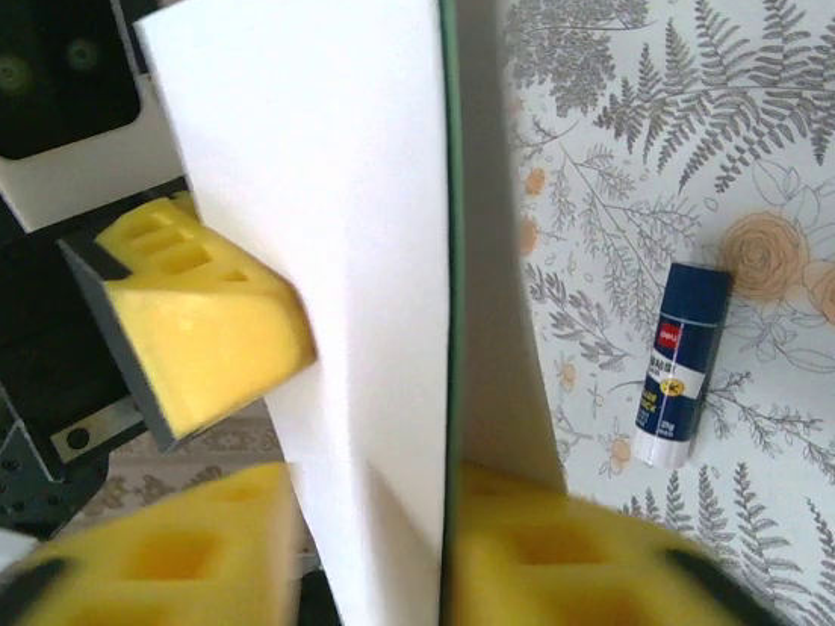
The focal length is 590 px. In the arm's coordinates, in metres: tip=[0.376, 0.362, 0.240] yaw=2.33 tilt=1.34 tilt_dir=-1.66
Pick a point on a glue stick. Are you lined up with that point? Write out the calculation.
Glue stick: pixel (699, 292)
Going straight down, the gripper lands: right of the picture
Error right in the picture ≈ -0.091 m
Error up in the picture ≈ 0.082 m
Picture right, in the arm's axes = (cos(yaw), sin(yaw)) = (cos(2.33), sin(2.33)) = (-0.688, 0.725)
Picture up, in the arm's axes = (-sin(yaw), cos(yaw)) = (-0.725, -0.688)
Move = error right × picture right + error up × picture up = -0.091 × (-0.688, 0.725) + 0.082 × (-0.725, -0.688) = (0.003, -0.122) m
New position = tip + move = (0.376, 0.362) + (0.003, -0.122) = (0.379, 0.240) m
Length of the move = √(0.003² + (-0.122)²) = 0.122 m
Lined up (within 0.02 m)? 0.122 ≥ 0.02, so no
